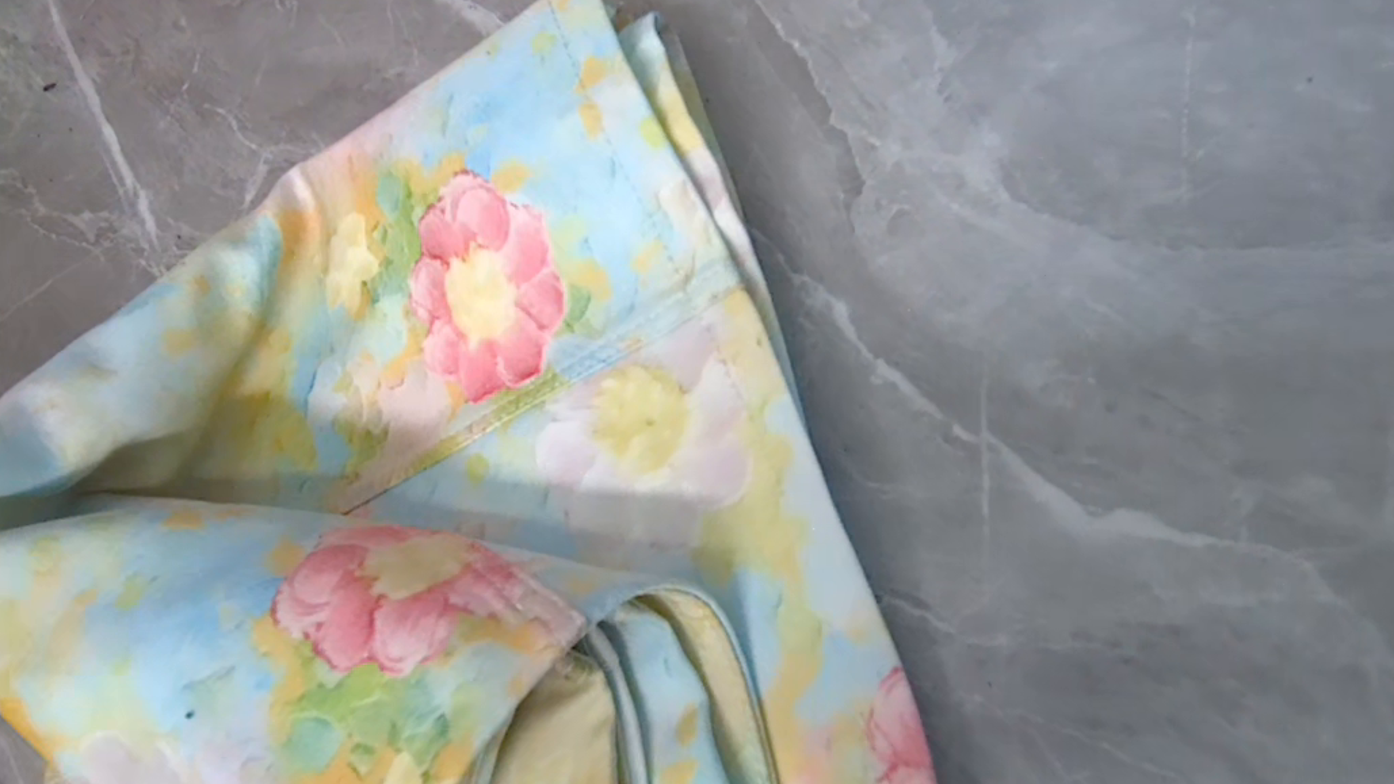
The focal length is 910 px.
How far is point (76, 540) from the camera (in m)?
0.186
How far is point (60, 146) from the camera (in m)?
0.325
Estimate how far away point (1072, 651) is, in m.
0.169
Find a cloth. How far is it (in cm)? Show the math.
Position in the image: (389, 568)
Edge pixels: (57, 782), (875, 606)
Apparent span = √((875 - 57)² + (782 - 606)²) = 837 px
Physical span ≈ 16.0 cm
Depth = focal length × physical span / apparent span = 910 × 16.0 / 837 = 17.4 cm
